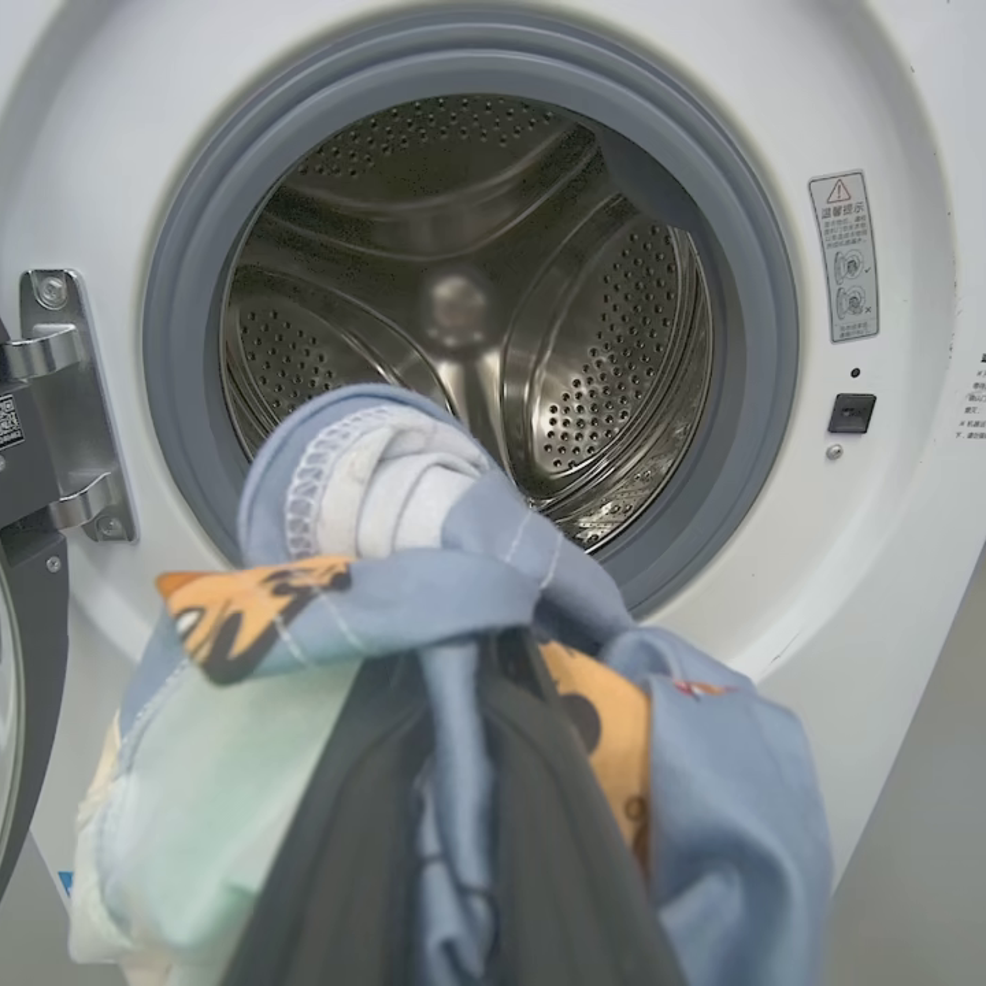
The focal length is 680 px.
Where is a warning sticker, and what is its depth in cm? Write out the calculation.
Pixel: (840, 193)
Opposite edges: (836, 175), (860, 337)
Size in the image = sqrt((860 - 836)**2 + (337 - 175)**2) = 164 px
Real size ~ 8.1 cm
Depth = focal length * real size / size in the image = 680 * 8.1 / 164 = 33.6 cm
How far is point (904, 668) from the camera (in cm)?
41.7
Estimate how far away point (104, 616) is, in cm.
36.7
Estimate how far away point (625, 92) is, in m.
0.29
